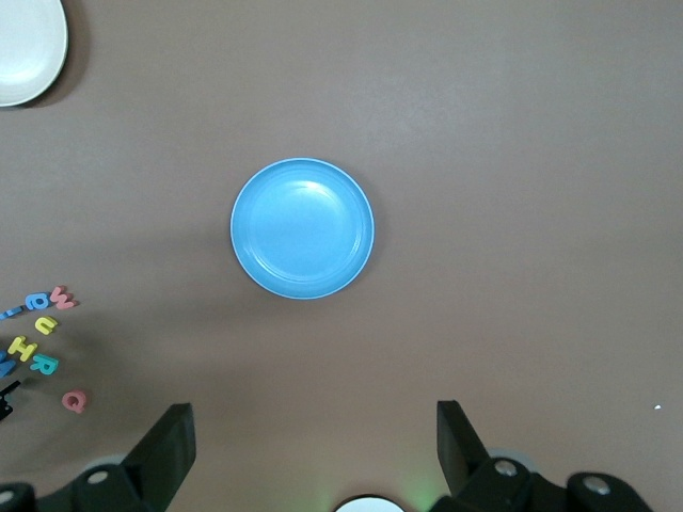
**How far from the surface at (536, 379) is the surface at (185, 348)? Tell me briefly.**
approx 0.554 m

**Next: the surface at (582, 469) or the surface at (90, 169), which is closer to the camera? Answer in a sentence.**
The nearer one is the surface at (90, 169).

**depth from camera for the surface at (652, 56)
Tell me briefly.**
0.547 m.

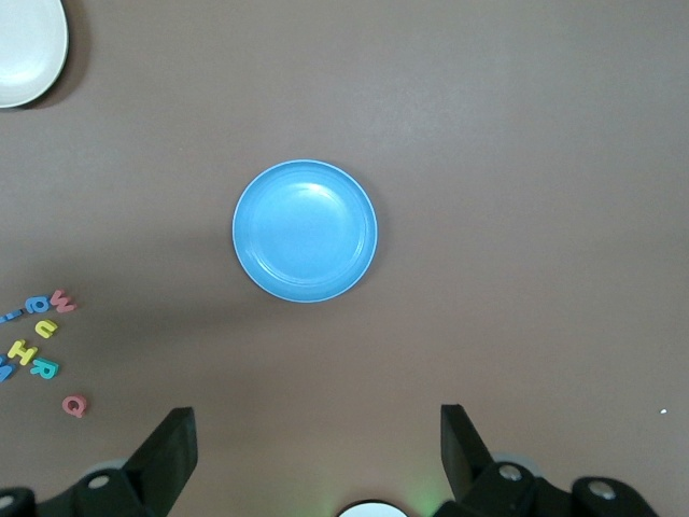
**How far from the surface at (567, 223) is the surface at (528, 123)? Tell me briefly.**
approx 0.155 m

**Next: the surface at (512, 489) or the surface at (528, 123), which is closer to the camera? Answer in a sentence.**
The nearer one is the surface at (512, 489).

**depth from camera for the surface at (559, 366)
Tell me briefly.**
0.648 m.

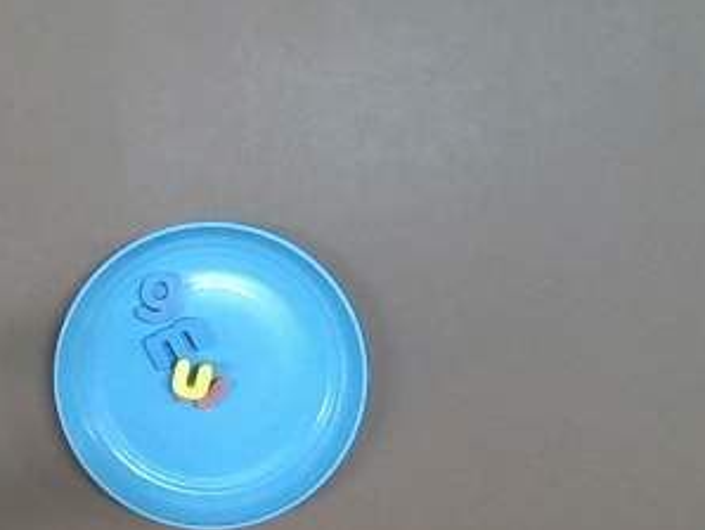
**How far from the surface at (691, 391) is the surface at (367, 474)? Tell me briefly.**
approx 0.223 m

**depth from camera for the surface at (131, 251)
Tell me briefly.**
0.556 m.

